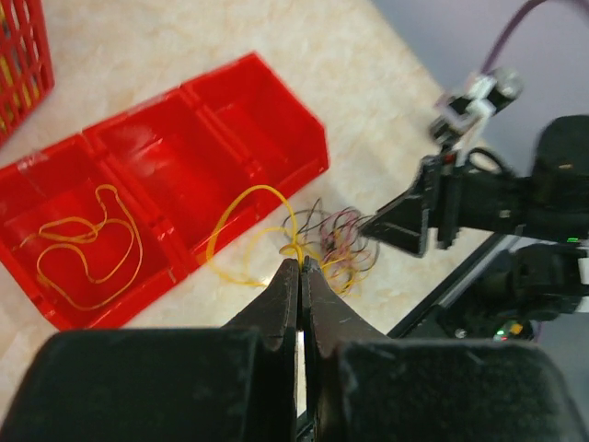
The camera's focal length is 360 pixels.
[INFO] sensor-to-spot at (264, 212) distance: 44.4 centimeters.
[INFO] the spot at (505, 17) to the spot at (266, 31) dist: 41.6 centimeters.
[INFO] the spot at (167, 64) depth: 51.6 centimeters.
[INFO] spatial distance the spot at (452, 277) to the spot at (98, 136): 50.7 centimeters.
[INFO] the spot at (78, 157) / the spot at (264, 212) distance: 20.9 centimeters.
[INFO] more remote of the spot at (505, 17) and the spot at (78, 157): The spot at (505, 17).
[INFO] the spot at (266, 31) camera range: 60.2 centimeters.
